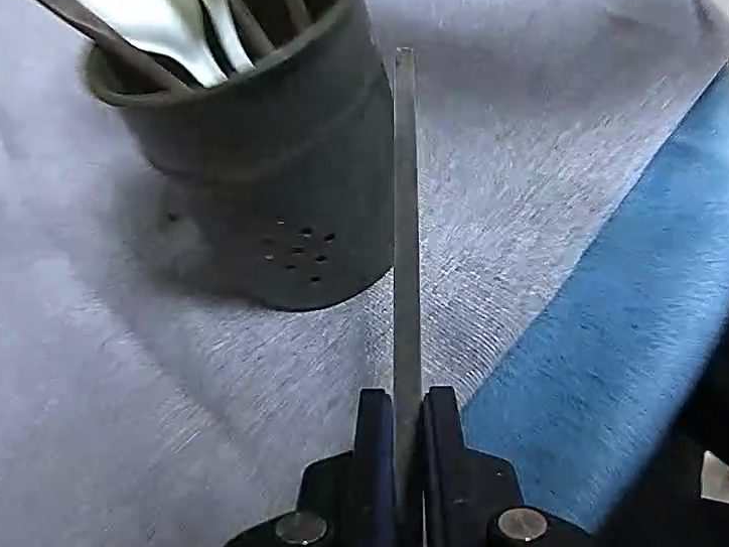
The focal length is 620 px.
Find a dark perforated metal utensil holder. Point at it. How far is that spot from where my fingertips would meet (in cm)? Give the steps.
Where the fingertips would meet: pixel (393, 409), depth ≈ 13.1 cm
Dark perforated metal utensil holder: pixel (276, 158), depth ≈ 15.3 cm
Ahead = object depth - fingertip depth = 15.3 - 13.1 = 2.2 cm
Right of the fingertips ≈ -3.0 cm
Down from the fingertips ≈ -5.7 cm
Straight-line distance = √(ahead² + right² + down²) = √(2.2² + (-3.0)² + (-5.7)²) = 6.8 cm
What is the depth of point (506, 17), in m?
0.279
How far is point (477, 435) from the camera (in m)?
0.169
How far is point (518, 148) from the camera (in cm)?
22.9
